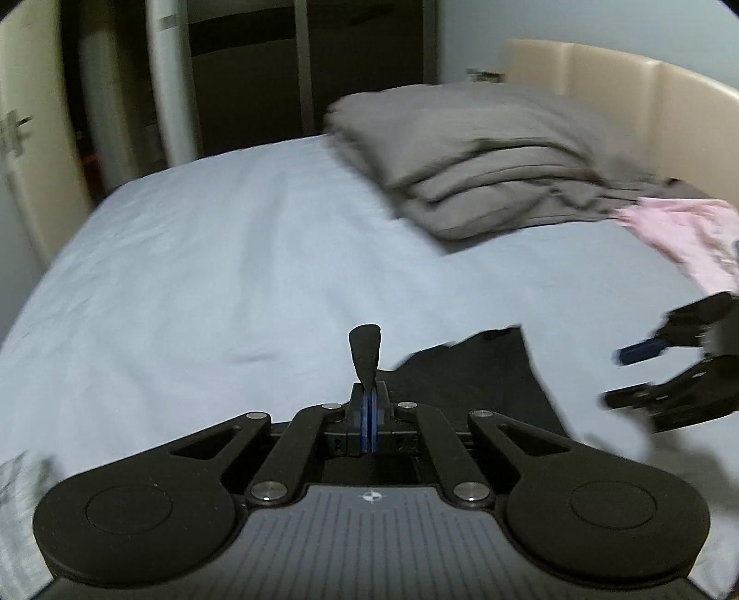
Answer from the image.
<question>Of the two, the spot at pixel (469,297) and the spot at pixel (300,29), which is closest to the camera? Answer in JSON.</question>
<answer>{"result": "spot at pixel (469,297)"}</answer>
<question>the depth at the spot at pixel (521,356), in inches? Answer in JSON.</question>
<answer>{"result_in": 14.3}</answer>
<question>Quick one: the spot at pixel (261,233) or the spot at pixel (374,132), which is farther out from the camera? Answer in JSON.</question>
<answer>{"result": "spot at pixel (374,132)"}</answer>
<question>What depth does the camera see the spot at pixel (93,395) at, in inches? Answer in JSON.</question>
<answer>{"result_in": 12.5}</answer>
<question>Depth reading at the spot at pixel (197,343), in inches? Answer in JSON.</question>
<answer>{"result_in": 15.5}</answer>
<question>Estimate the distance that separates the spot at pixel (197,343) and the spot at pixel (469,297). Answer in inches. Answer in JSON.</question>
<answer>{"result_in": 14.4}</answer>
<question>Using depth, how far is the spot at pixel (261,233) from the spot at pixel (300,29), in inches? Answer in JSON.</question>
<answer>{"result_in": 76.9}</answer>
